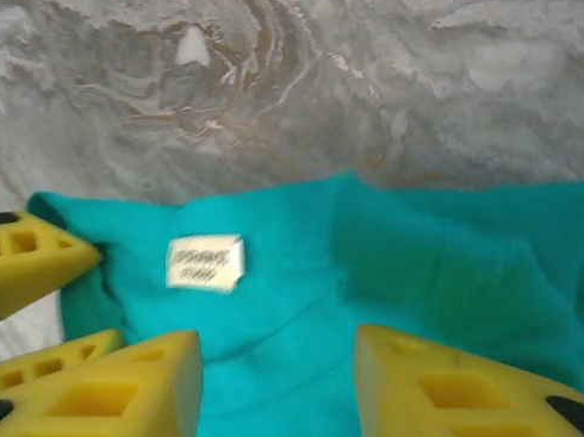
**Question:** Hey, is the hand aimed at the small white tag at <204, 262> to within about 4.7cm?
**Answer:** Yep.

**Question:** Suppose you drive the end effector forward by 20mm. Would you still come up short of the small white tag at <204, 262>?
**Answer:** Yep.

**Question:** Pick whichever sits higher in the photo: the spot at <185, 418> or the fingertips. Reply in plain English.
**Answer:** In the photo, the fingertips appear higher than the spot at <185, 418>.

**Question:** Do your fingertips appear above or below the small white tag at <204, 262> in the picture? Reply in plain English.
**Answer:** The fingertips appear below the small white tag at <204, 262> in the picture.

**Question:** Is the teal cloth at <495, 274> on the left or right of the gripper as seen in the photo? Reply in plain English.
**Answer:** Relative to my fingers, the teal cloth at <495, 274> is on my right.

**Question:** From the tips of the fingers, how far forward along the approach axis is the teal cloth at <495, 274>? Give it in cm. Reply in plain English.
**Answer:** Counting only the direction the gripper points, the teal cloth at <495, 274> is ahead of the jaw tips by 1.5cm.

